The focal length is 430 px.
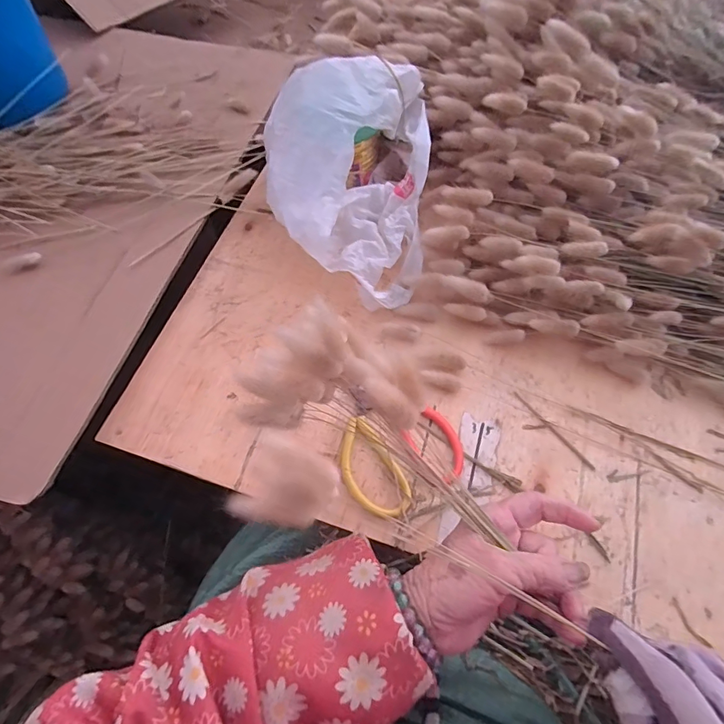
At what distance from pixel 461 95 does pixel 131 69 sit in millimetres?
461

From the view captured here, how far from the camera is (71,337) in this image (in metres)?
0.432

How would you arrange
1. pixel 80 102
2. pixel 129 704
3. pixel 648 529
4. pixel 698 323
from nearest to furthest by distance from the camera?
pixel 129 704 → pixel 648 529 → pixel 698 323 → pixel 80 102

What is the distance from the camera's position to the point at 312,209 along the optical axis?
1.320 feet

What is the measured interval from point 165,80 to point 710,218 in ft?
2.359

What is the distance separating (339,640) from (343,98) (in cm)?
45.7

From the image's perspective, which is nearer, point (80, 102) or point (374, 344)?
point (374, 344)

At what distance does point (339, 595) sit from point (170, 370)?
294mm

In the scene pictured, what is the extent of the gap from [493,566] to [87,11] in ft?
3.111

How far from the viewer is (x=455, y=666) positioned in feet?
1.094

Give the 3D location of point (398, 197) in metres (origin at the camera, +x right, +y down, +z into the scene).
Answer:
(0.041, -0.187, 0.485)

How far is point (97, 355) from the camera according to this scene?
0.424 meters

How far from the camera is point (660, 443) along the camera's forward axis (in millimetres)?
412

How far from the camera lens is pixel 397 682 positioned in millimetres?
244

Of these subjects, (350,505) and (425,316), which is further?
(425,316)

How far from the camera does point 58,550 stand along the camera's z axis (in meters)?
0.564

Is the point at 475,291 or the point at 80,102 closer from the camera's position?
the point at 475,291

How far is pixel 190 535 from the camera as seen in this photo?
817 millimetres

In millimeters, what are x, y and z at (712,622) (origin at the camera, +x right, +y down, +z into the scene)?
(283, 210, 346)

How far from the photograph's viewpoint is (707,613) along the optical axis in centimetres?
34.9

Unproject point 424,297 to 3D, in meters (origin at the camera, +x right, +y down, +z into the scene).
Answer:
(0.069, -0.072, 0.479)

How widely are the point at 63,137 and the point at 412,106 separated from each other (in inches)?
17.08

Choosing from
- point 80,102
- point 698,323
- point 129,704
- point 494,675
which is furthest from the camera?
point 80,102
